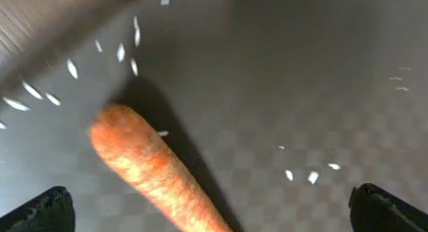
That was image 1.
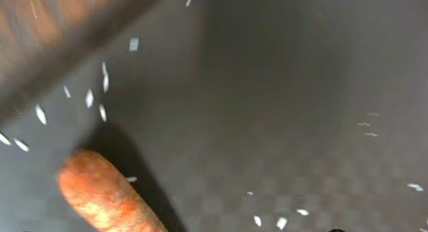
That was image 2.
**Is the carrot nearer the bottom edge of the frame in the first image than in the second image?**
no

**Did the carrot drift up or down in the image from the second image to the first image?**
up

